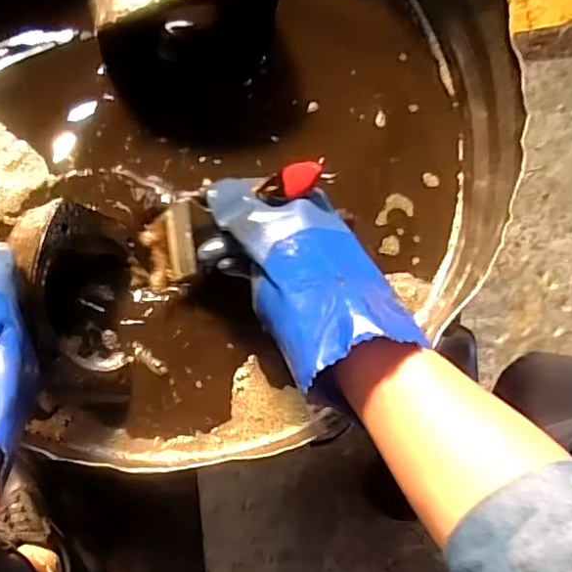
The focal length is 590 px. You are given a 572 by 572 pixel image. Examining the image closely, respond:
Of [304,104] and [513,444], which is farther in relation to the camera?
[304,104]

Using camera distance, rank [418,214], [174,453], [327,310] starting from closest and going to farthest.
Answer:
1. [327,310]
2. [174,453]
3. [418,214]

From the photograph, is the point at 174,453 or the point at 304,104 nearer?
the point at 174,453

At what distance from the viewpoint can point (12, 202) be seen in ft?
1.745

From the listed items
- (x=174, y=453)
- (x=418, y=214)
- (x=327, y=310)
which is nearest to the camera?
(x=327, y=310)

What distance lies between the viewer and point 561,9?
106.9 centimetres

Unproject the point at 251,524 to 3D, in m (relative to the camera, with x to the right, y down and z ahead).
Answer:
(-0.050, 0.328, 0.776)

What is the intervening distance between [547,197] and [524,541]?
755 millimetres

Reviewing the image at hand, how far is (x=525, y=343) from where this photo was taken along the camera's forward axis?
3.003 ft

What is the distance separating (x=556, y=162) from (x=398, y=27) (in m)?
0.435

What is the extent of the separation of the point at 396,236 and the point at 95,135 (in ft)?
0.986

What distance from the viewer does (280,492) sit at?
2.573ft

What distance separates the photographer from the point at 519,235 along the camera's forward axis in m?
0.948

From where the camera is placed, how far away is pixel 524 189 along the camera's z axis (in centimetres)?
96.5

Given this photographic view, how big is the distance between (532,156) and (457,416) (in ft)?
2.354

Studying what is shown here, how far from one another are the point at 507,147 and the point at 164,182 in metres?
0.287

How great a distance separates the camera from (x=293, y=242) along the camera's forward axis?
16.98 inches

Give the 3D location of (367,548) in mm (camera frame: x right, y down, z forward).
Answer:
(101, 352, 784)

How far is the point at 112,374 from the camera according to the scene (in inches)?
19.70

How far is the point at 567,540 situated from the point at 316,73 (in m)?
0.472

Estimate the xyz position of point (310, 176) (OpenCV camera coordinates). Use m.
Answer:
(0.010, -0.074, 0.449)

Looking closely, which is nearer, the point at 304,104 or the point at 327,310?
the point at 327,310

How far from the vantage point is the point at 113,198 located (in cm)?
55.6
